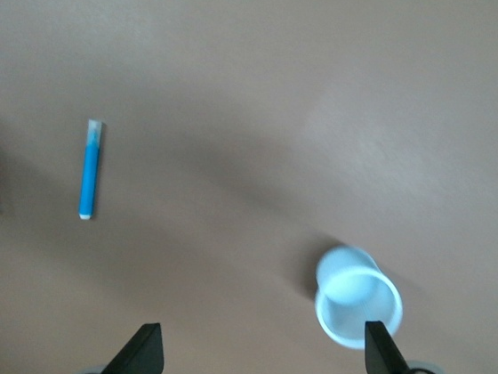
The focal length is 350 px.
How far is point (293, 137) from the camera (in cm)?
43.2
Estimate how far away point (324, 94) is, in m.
0.420
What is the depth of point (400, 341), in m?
0.471
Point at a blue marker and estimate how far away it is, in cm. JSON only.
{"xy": [95, 126], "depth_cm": 44.0}
